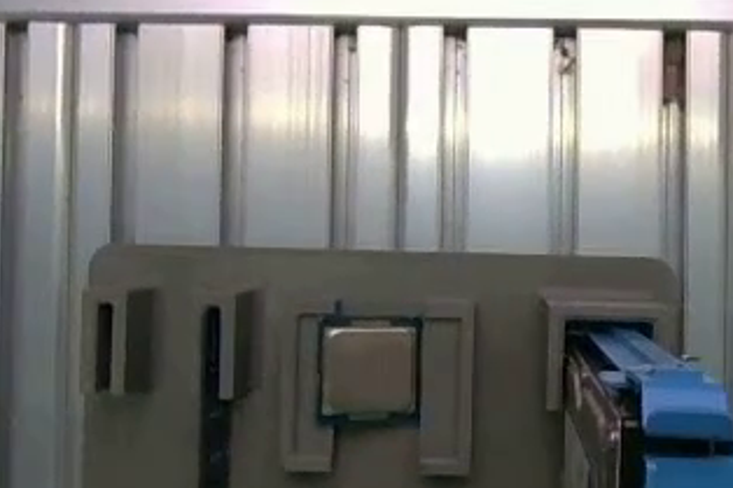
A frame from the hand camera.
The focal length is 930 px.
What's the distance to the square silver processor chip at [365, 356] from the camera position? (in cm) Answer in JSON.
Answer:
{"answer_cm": 31.6}
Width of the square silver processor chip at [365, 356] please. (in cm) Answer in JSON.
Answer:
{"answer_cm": 3.2}
